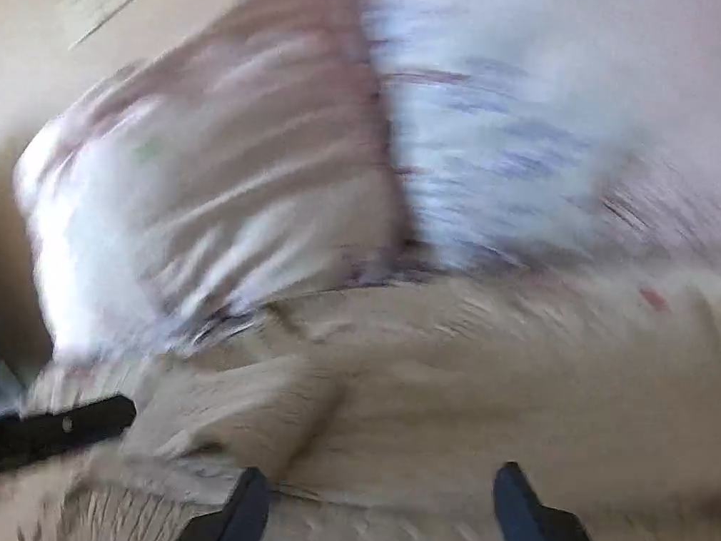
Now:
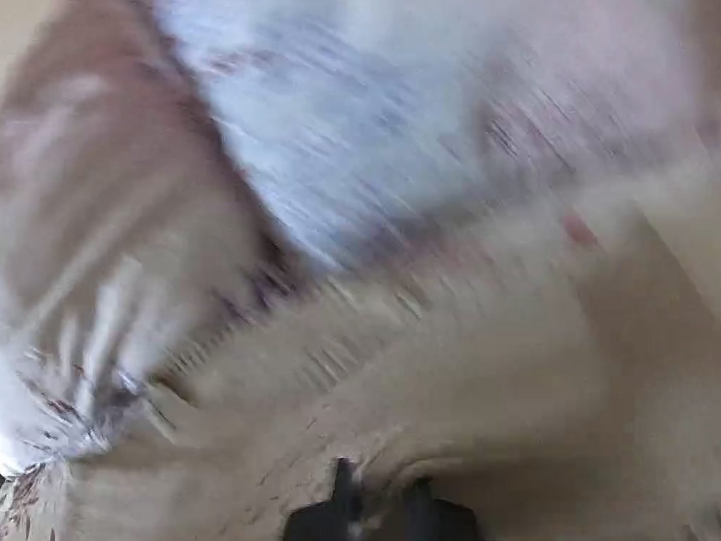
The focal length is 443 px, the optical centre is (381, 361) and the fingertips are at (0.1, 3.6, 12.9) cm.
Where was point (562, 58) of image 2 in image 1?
[679, 165]
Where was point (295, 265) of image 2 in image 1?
[424, 255]
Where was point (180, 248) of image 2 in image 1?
[334, 207]
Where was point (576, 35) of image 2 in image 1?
[695, 150]
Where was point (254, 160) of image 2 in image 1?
[418, 160]
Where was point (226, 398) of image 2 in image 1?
[332, 339]
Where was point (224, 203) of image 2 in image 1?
[381, 185]
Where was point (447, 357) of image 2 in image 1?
[531, 359]
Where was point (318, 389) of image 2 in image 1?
[421, 353]
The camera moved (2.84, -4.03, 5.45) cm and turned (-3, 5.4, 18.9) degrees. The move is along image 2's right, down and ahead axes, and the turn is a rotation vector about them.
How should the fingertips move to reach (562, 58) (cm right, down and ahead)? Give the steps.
Match in image 1: (679, 165)
Lens distortion: too large to triangulate
Depth by eye: about 19.6 cm
Right of the camera: about 10.5 cm
Down from the camera: about -17.6 cm
From the fingertips = (right, down, depth) - fingertips = (10.5, -17.6, 19.6) - (0.1, 3.6, 12.9) = (10.4, -21.2, 6.7) cm
Between the fingers? no
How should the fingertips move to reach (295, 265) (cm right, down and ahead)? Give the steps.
Match in image 1: (424, 255)
Lens distortion: too large to triangulate
Depth by eye: about 31.9 cm
Right of the camera: about -6.4 cm
Down from the camera: about -7.1 cm
From the fingertips = (right, down, depth) - fingertips = (-6.4, -7.1, 31.9) - (0.1, 3.6, 12.9) = (-6.5, -10.7, 19.0) cm
Between the fingers? no
